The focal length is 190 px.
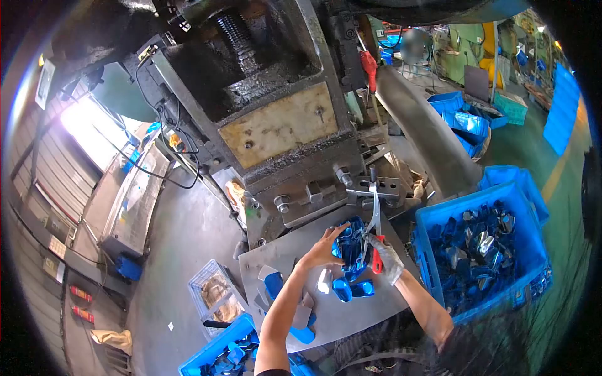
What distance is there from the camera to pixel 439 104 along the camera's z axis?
5.166 ft

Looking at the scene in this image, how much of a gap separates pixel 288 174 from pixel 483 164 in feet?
6.184

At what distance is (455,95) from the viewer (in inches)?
57.54

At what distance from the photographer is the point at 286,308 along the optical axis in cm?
34.2

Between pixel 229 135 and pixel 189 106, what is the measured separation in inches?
3.44

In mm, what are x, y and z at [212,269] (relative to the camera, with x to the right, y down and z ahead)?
(-808, 658, 1487)

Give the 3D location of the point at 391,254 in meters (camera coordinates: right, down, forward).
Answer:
(0.191, 0.131, 0.376)

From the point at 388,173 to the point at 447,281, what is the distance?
0.406 meters

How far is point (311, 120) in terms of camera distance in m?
0.332

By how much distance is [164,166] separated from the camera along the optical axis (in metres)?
3.146

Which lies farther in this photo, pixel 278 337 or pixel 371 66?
pixel 371 66

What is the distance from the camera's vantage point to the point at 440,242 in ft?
1.628

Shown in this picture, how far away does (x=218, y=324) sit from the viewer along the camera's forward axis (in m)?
0.663

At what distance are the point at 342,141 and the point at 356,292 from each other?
1.165 feet

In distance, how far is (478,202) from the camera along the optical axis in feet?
1.505

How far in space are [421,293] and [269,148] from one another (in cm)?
43.7

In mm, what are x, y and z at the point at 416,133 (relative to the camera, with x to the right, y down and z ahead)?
(900, -496, 1309)

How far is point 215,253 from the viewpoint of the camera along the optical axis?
1.745 metres

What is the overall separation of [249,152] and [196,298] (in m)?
1.600
